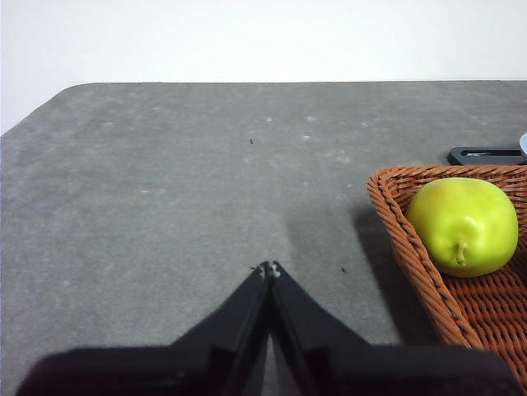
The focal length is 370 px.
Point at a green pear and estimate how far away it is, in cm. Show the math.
Pixel: (464, 226)
Edge pixels: (440, 179), (496, 270)
Size in the image = √((496 - 440)² + (270 - 179)²) = 107 px
Physical size ≈ 7.0 cm
Distance = focal length · physical size / size in the image = 370 · 7.0 / 107 = 24.2 cm
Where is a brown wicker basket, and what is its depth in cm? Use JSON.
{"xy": [412, 239], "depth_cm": 24.4}
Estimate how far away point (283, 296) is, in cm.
10.2
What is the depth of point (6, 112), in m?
0.717
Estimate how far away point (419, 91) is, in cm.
68.9
